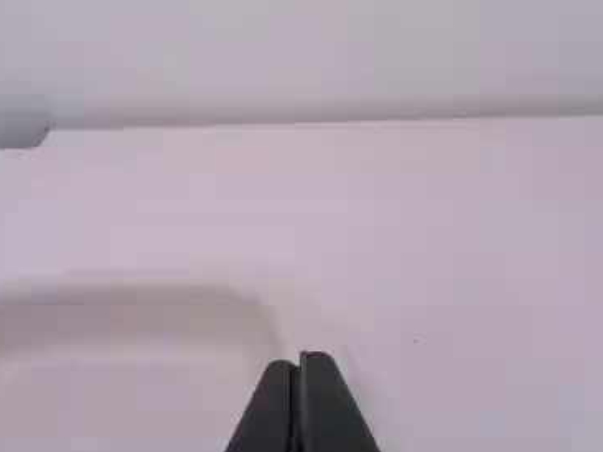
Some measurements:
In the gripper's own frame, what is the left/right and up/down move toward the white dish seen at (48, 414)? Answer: Left 12.4 cm, down 18.0 cm
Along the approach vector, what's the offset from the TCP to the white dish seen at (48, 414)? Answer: Approximately 15.7 cm
